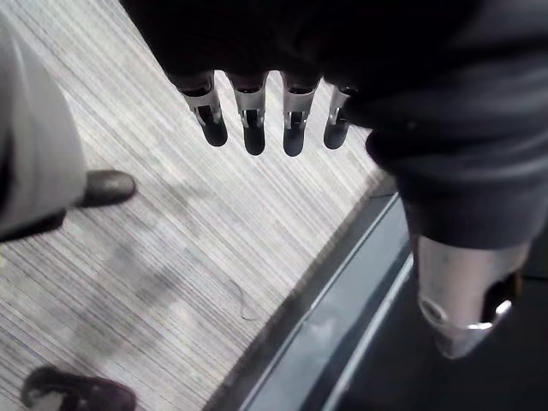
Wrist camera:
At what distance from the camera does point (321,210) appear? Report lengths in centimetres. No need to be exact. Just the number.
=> 73
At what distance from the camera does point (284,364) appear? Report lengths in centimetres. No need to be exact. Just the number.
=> 50
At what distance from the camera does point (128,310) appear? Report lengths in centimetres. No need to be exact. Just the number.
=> 51
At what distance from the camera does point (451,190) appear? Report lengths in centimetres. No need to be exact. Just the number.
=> 6
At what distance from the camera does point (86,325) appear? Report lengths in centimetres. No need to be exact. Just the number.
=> 48
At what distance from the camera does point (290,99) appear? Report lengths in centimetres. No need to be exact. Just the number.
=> 14
